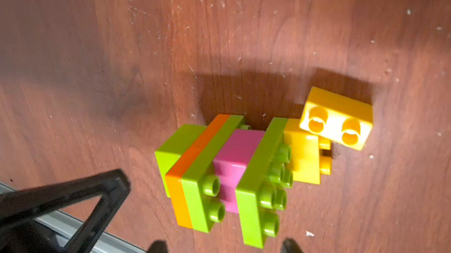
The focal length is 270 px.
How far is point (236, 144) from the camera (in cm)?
15.3
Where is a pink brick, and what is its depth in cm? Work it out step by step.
Location: (232, 160)
Opposite edges: (213, 160), (244, 171)
Apparent span = √((244 - 213)² + (171 - 160)²) = 33 px
True span ≈ 1.7 cm
Distance from the camera = focal length · true span / apparent span = 270 · 1.7 / 33 = 13.9 cm
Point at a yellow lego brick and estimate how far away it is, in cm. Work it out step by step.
Location: (335, 116)
Opposite edges: (330, 139), (345, 97)
Apparent span = √((345 - 330)² + (139 - 97)²) = 45 px
True span ≈ 2.2 cm
Distance from the camera = focal length · true span / apparent span = 270 · 2.2 / 45 = 13.2 cm
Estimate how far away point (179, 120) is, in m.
0.205
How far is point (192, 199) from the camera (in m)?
0.139
